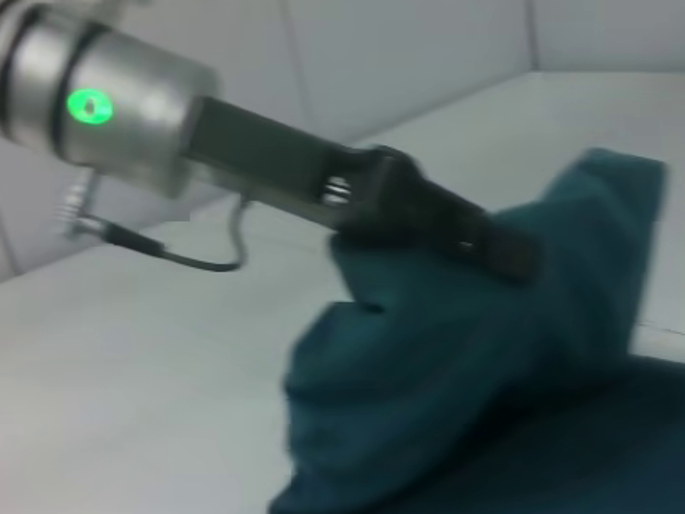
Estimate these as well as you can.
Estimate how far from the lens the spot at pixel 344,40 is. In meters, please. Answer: 1.143 meters
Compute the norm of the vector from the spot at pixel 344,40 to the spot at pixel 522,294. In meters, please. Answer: 0.757 meters
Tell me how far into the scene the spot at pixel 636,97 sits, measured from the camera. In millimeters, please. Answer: 1123 millimeters
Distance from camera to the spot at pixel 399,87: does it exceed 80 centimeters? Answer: Yes
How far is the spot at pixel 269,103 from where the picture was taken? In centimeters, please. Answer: 110.3 centimeters
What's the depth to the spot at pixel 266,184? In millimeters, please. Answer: 384 millimeters
